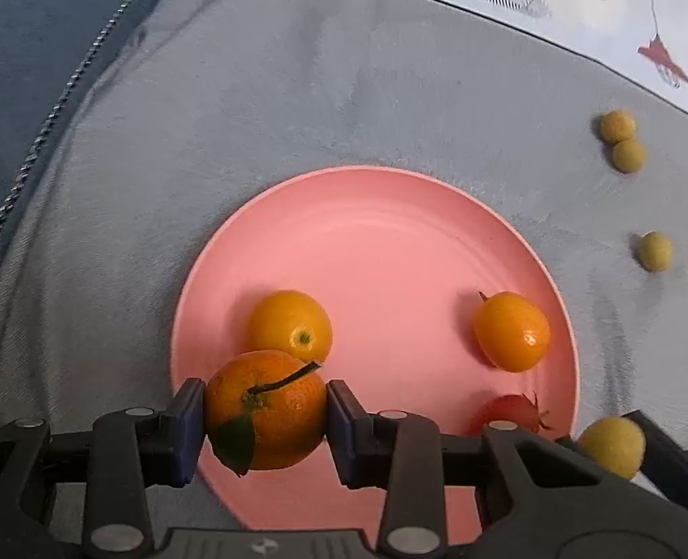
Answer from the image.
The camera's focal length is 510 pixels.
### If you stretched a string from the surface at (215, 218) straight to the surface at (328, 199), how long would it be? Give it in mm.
About 59 mm

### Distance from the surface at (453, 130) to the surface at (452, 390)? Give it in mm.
About 174 mm

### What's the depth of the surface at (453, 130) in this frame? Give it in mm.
About 324 mm

